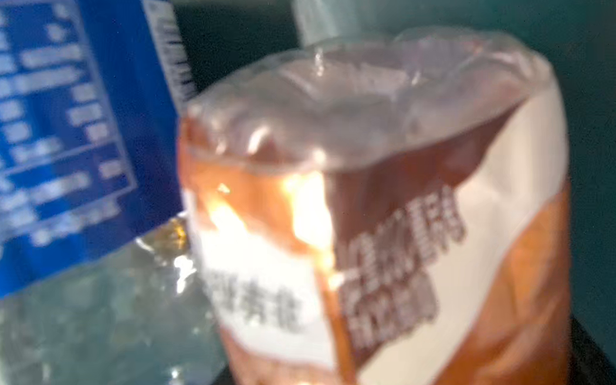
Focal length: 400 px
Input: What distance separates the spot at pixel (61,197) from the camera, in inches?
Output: 3.2 in
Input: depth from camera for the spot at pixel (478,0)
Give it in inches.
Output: 3.3 in
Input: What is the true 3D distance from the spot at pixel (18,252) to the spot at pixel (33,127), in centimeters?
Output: 1.9 cm
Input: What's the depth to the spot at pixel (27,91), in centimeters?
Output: 7.5 cm
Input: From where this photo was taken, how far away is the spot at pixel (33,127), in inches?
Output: 3.0 in
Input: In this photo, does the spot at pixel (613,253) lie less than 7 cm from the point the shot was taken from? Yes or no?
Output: No
